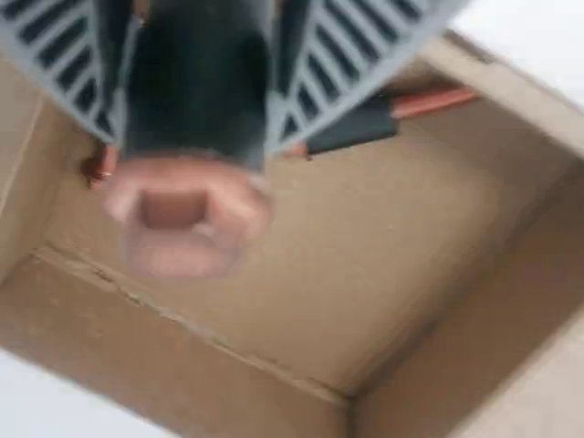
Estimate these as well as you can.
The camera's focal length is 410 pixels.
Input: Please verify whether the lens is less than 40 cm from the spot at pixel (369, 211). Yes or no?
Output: yes
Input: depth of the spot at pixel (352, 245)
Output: approx. 21.6 cm
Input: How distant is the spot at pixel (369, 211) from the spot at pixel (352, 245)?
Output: approx. 2.1 cm
